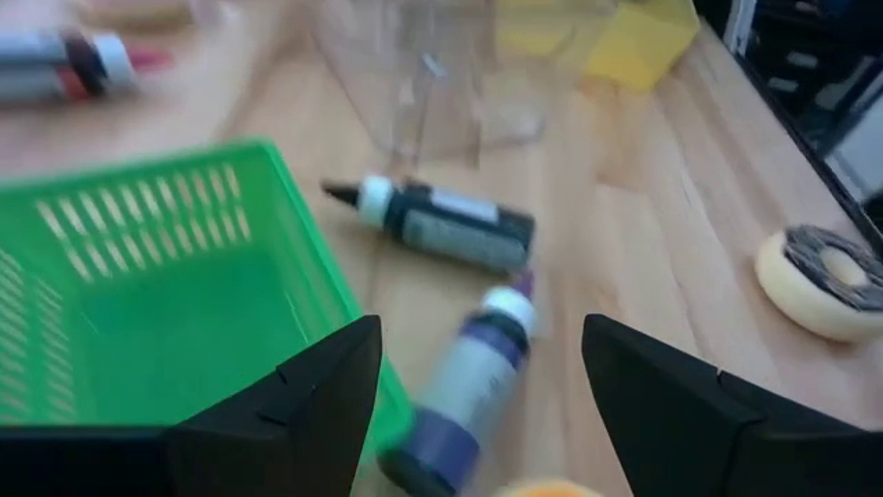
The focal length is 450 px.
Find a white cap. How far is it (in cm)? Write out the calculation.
Pixel: (378, 188)
Edge pixels: (365, 223), (381, 177)
Apparent size = √((381 − 365)² + (223 − 177)²) = 49 px
True size ≈ 2.6 cm
Depth = focal length × true size ÷ apparent size = 450 × 2.6 ÷ 49 = 23.9 cm
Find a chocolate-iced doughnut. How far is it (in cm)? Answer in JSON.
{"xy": [820, 274], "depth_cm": 26.4}
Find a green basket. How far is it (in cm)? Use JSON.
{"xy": [173, 283], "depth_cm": 21.3}
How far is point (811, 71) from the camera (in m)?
0.654
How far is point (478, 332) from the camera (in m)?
0.192
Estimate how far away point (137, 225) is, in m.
0.198
